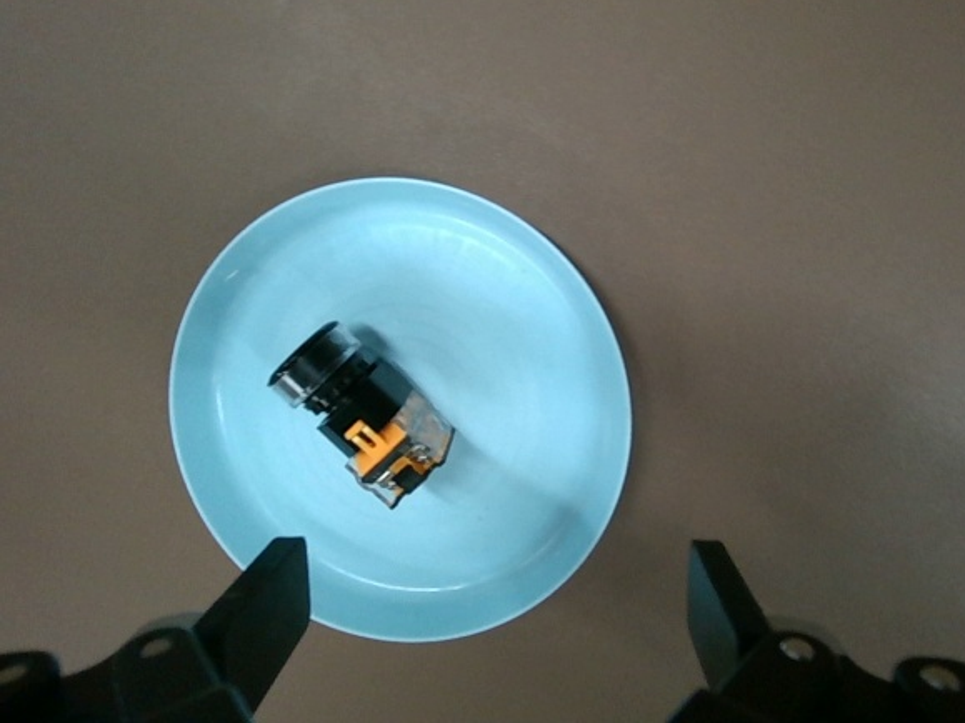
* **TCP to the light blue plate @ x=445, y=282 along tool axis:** 10.1 centimeters
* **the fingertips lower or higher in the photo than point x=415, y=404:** Lower
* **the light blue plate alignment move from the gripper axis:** Left by 2.7 centimeters, then up by 7.3 centimeters
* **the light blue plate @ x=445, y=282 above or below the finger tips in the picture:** Above
